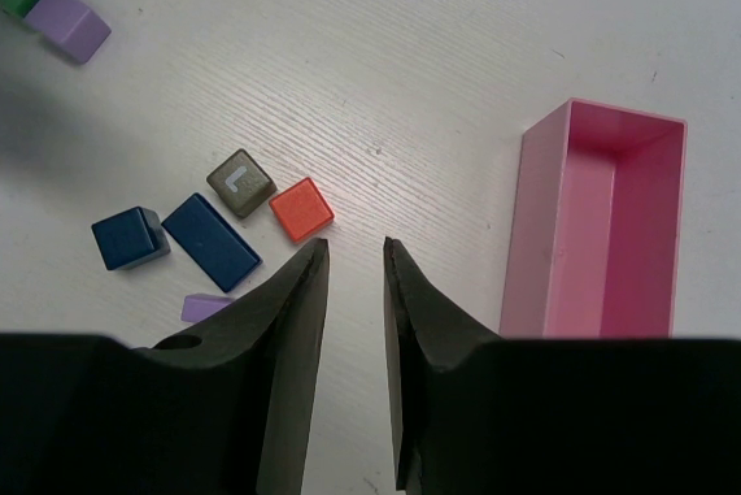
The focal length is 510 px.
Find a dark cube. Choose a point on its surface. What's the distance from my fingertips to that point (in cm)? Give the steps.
Where the fingertips would meet: at (355, 251), depth ≈ 14.9 cm
Dark cube: at (240, 182), depth ≈ 30.7 cm
Forward = object depth − fingertip depth = 30.7 − 14.9 = 15.8 cm
Right of the fingertips ≈ -7.6 cm
Down from the fingertips ≈ -2.4 cm
Distance = √(forward² + right² + down²) = √(15.8² + (-7.6)² + (-2.4)²) = 17.7 cm
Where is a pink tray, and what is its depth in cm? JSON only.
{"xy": [597, 226], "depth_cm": 35.3}
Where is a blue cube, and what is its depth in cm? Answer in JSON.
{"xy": [127, 238], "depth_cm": 29.5}
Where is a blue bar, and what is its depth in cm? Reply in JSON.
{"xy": [210, 241], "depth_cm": 31.4}
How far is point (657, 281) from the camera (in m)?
0.296
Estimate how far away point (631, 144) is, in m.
0.337
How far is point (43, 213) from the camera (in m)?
0.319
